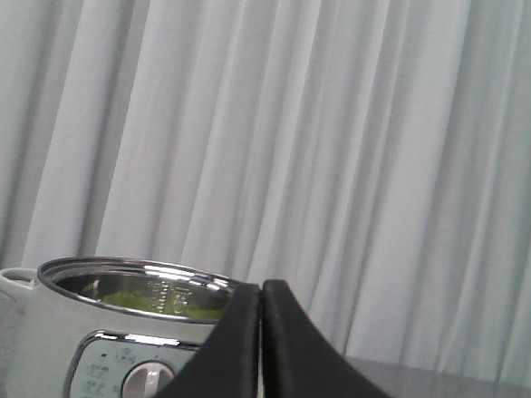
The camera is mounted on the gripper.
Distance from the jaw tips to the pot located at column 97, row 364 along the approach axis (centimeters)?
About 16.9cm.
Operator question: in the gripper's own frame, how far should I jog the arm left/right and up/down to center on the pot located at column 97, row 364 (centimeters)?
Move 11.6cm to the left and 16.6cm down.
